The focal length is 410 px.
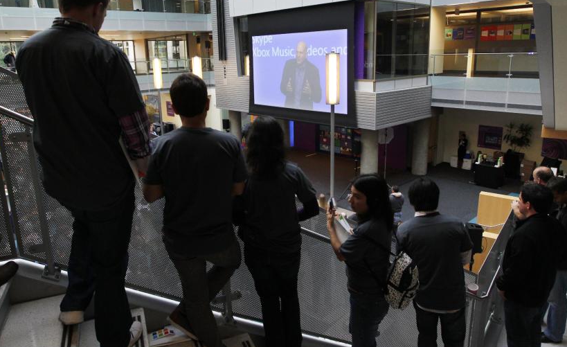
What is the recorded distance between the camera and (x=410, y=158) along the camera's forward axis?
16.7 metres

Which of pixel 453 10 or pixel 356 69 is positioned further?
pixel 453 10

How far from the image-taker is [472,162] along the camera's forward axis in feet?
51.6

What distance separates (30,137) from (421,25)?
45.5ft

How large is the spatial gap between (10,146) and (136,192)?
0.71 meters

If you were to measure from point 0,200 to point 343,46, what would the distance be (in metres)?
11.8

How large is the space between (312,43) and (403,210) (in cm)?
619

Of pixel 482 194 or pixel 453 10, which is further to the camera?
pixel 453 10

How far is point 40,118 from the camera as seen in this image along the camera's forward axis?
1682 mm

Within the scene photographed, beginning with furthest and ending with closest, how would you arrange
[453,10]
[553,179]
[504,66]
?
[453,10] > [504,66] > [553,179]

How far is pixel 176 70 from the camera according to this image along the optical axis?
20.2 m

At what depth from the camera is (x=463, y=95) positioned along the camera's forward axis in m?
13.4

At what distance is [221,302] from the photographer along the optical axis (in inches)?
100

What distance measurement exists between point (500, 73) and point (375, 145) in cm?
426

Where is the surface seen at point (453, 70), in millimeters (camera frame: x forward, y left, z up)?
(13231, -5495, 3342)

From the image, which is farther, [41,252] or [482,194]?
[482,194]

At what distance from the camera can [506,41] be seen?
16276 mm

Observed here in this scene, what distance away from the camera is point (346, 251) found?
237cm

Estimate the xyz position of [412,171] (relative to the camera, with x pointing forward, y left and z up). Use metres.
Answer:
(16.09, -5.05, 0.08)

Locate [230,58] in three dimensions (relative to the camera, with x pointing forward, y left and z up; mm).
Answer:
(17555, 2232, 4890)

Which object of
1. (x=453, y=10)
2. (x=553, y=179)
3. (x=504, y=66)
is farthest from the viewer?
(x=453, y=10)

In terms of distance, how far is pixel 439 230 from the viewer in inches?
101

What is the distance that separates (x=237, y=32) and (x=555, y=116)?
1349cm
